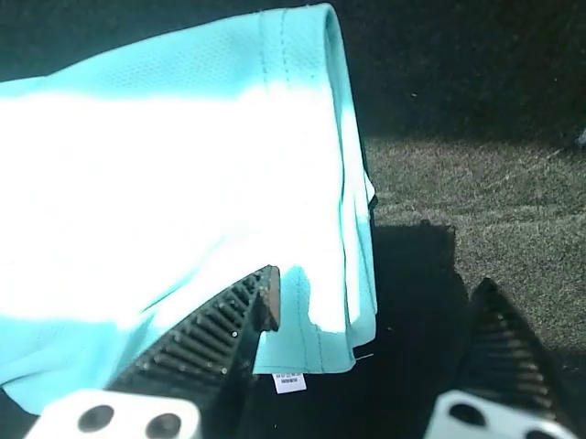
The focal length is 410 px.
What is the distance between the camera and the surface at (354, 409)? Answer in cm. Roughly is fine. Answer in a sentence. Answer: The depth is 22 centimetres.
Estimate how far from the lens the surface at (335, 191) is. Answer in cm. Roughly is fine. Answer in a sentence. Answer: The surface at (335, 191) sits about 14 centimetres away.
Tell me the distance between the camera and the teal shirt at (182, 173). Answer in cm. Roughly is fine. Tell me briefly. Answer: Somewhere near 16 centimetres.
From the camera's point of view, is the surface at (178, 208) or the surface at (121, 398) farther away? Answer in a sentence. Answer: I'd go with the surface at (178, 208).
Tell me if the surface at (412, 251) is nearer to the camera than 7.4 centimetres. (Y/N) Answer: N
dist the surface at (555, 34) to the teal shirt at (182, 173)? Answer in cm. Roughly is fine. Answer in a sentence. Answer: It's about 14 centimetres.
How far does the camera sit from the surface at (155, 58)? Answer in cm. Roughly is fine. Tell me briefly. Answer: 14 centimetres, roughly.
